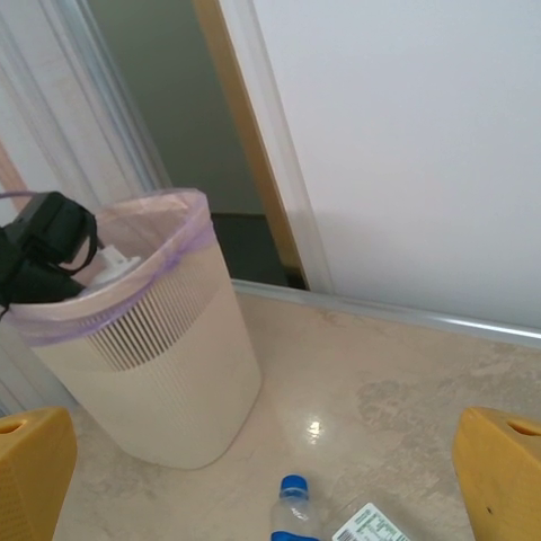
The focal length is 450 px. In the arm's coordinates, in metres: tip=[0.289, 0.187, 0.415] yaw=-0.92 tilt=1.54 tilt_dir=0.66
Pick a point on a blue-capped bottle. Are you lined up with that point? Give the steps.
Blue-capped bottle: at (293, 515)
Going straight down, the gripper lands: below the picture
Offset right in the picture: about -0.079 m
Offset up in the picture: about 0.208 m
Picture right, in the arm's axes = (cos(yaw), sin(yaw)) = (cos(-0.92), sin(-0.92)) = (0.606, -0.796)
Picture up, in the arm's axes = (-sin(yaw), cos(yaw)) = (0.796, 0.606)
Move = offset right * picture right + offset up * picture up = -0.079 * (0.606, -0.796) + 0.208 * (0.796, 0.606) = (0.118, 0.189) m
New position = tip + move = (0.289, 0.187) + (0.118, 0.189) = (0.407, 0.376) m
Distance to move = sqrt(0.118^2 + 0.189^2) = 0.223 m
Lined up (within 0.02 m)? 0.223 >= 0.02, so no
